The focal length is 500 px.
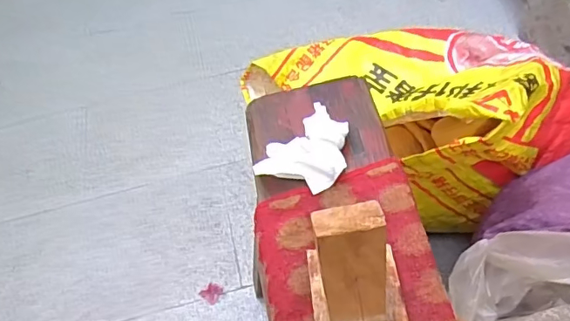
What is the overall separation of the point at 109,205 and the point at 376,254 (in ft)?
2.894

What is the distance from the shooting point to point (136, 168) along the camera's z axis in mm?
1128

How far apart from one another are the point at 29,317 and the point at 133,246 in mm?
218

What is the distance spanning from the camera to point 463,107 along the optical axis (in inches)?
19.99

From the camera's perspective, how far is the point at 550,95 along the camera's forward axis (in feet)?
1.969

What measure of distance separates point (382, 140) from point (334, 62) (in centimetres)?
29.2

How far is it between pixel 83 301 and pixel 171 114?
1.605ft

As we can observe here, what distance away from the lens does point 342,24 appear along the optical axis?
1.320 metres

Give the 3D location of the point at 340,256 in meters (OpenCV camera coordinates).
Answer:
(0.035, 0.060, 0.305)

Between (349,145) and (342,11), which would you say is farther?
(342,11)

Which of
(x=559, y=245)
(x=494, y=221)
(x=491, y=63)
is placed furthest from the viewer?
(x=491, y=63)

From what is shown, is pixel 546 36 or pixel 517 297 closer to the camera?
pixel 517 297

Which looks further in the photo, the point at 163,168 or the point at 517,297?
the point at 163,168

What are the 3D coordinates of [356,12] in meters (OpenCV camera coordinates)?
(0.194, -0.396, 1.355)

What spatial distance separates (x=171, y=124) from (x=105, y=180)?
20.3 cm

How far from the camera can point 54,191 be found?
111.2 cm

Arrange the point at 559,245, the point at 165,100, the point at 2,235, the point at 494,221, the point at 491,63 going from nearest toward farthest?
1. the point at 559,245
2. the point at 494,221
3. the point at 491,63
4. the point at 2,235
5. the point at 165,100

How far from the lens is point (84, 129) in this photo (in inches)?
48.15

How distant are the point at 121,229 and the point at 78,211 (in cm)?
11.5

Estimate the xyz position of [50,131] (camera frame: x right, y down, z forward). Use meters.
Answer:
(-0.554, -0.067, 1.221)

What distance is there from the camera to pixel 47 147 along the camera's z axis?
118.2 cm

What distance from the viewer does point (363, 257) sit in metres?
0.310

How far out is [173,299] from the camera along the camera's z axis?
0.908 m
